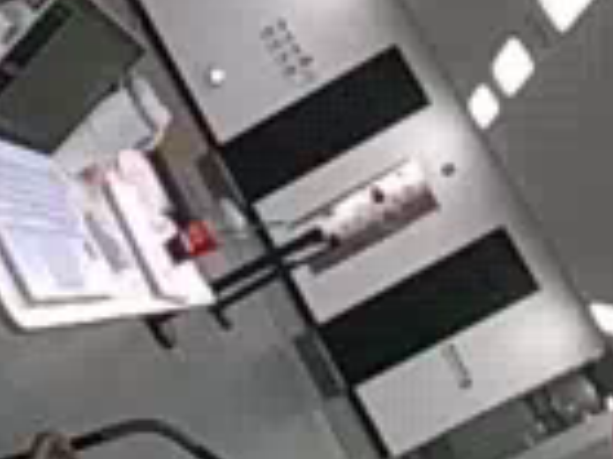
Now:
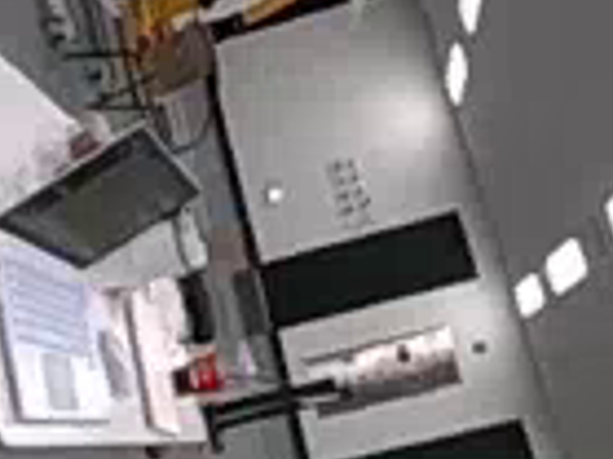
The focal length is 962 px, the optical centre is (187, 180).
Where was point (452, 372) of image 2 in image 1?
[428, 201]
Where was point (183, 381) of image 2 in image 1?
[177, 249]
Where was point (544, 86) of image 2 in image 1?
out of view
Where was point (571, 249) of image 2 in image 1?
[513, 49]
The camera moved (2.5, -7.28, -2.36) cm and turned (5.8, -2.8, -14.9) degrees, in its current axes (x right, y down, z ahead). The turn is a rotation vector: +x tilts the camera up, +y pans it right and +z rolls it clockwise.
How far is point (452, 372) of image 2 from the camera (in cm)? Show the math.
Same point in image 1: (428, 201)
Lens distortion: small
Without the rotation = (428, 201) rotated by (-5.8, 2.8, 14.9) degrees = (454, 368)
Parallax in y = 368 - 372 = -4 px, too small to triangulate
Estimated depth ≈ 905.4 cm
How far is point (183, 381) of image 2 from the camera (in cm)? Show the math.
Same point in image 1: (177, 249)
Lens distortion: small
Without the rotation = (177, 249) rotated by (-5.8, 2.8, 14.9) degrees = (193, 348)
Parallax in y = 348 - 381 = -33 px
Pixels from centre = 348 - 180 = 168 px
Depth = (focal length × move down - pixels from centre × move ahead) / parallax = (962 × (-7.28) - 168 × (-2.36)) / (-33) = (-7003.36 - (-396.48)) / (-33) = -6606.88 / (-33) = 200.2 cm
